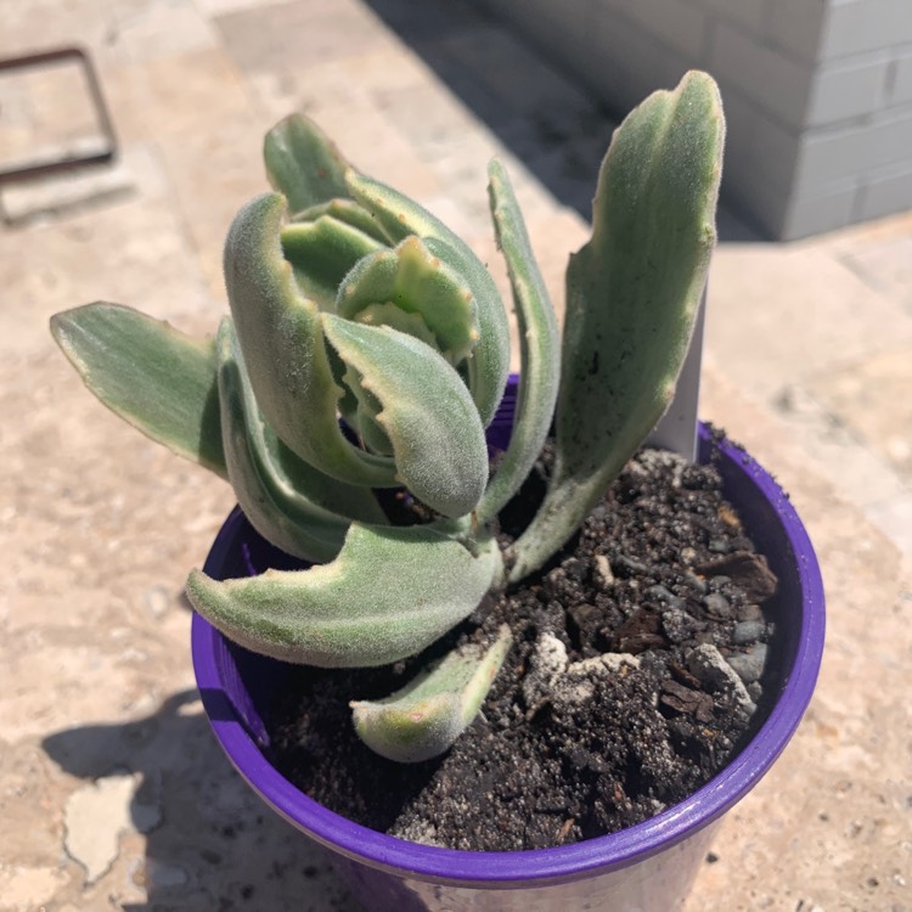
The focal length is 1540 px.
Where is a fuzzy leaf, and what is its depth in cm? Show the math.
Position in the image: (631, 298)
Edge pixels: (529, 572), (693, 72)
Apparent span = √((693 − 529)² + (572 − 72)²) = 526 px
Physical span ≈ 12.0 cm
Depth = focal length × physical span ÷ apparent span = 1540 × 12.0 ÷ 526 = 35.1 cm
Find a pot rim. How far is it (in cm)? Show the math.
Position in the image: (542, 857)
Edge pixels: (275, 809), (815, 682)
Apparent span = √((815 − 275)² + (809 − 682)²) = 555 px
Physical span ≈ 11.4 cm
Depth = focal length × physical span ÷ apparent span = 1540 × 11.4 ÷ 555 = 31.6 cm
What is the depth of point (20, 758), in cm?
44.3
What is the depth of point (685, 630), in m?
0.351
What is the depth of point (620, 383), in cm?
36.1
